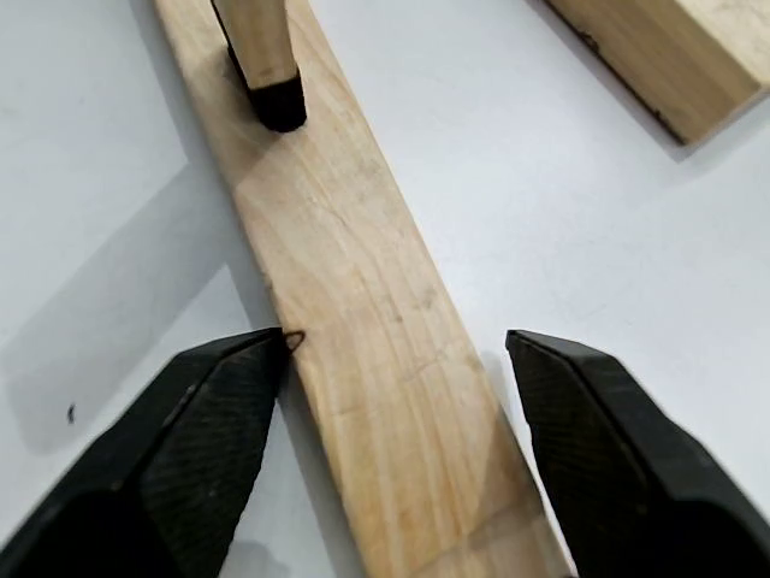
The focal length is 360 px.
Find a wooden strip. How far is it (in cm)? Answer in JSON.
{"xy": [442, 500], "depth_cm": 7.7}
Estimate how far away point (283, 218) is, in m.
0.092
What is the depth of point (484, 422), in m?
0.083
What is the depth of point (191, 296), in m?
0.104
